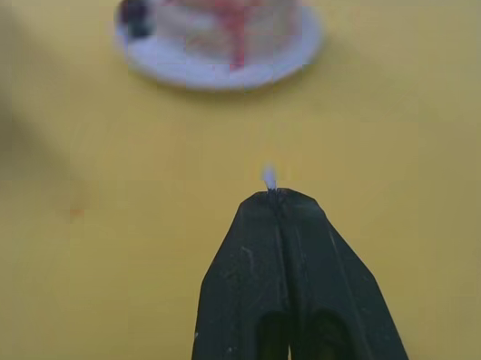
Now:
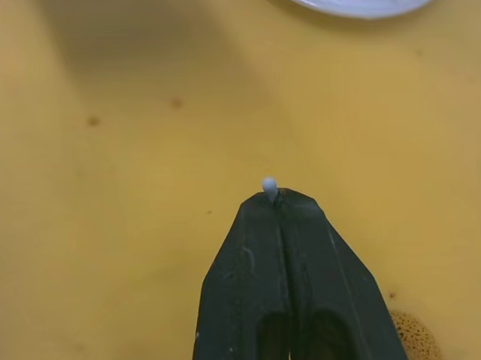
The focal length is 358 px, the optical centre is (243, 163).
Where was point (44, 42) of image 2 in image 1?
out of view
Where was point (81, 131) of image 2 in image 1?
out of view
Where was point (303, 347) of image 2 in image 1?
on the gripper
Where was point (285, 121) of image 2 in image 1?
[195, 204]
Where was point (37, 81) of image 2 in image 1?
out of view
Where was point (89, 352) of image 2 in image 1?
out of view
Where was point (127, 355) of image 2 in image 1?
out of view
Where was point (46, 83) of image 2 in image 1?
out of view
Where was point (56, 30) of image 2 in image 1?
out of view
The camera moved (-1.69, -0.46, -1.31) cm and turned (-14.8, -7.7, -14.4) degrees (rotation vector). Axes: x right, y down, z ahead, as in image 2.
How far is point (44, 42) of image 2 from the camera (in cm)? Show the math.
In image 1: out of view, so can't triangulate
Estimated depth ≈ 16.3 cm
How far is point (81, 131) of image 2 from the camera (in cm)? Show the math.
In image 1: out of view, so can't triangulate
Estimated depth ≈ 14.6 cm
